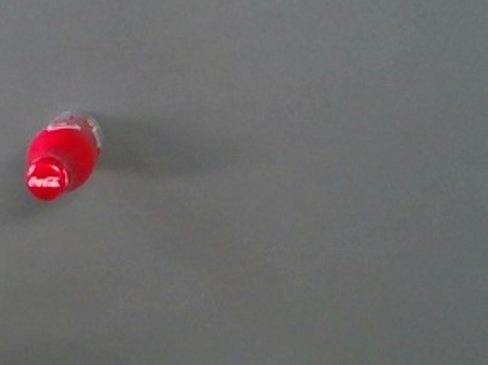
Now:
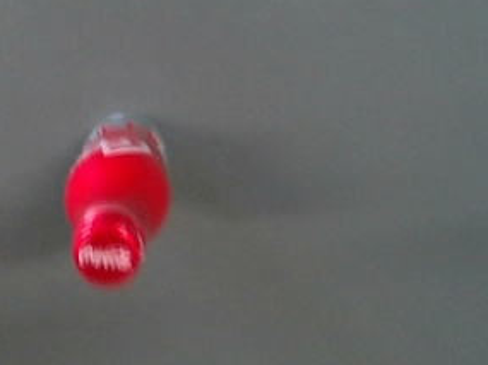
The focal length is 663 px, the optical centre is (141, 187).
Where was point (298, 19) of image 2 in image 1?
[184, 36]
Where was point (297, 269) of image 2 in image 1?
[205, 212]
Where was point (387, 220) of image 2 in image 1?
[265, 171]
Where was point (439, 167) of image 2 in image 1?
[296, 130]
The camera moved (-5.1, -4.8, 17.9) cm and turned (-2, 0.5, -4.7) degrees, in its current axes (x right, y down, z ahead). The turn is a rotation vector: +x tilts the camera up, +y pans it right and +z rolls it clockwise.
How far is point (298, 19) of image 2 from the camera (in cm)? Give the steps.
Match in image 1: (184, 36)
Lens distortion: small
Corrected for the turn = (184, 36) rotated by (2, -0.5, 4.7) degrees = (192, 15)
Shift in x = 192 - 298 = -106 px
Pixels from centre = 192 - 141 = 51 px
Depth = (focal length * move right - pixels from centre * move ahead) / shift = (663 * (-5.1) - 51 * 17.9) / (-106) = (-3381.3 - 912.9) / (-106) = -4294.2 / (-106) = 40.5 cm
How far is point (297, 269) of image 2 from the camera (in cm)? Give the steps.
Match in image 1: (205, 212)
Lens distortion: small
Corrected for the turn = (205, 212) rotated by (2, -0.5, 4.7) degrees = (198, 194)
Shift in x = 198 - 297 = -99 px
Pixels from centre = 198 - 141 = 57 px
Depth = (focal length * move right - pixels from centre * move ahead) / shift = (663 * (-5.1) - 57 * 17.9) / (-99) = (-3381.3 - 1020.3) / (-99) = -4401.6 / (-99) = 44.5 cm
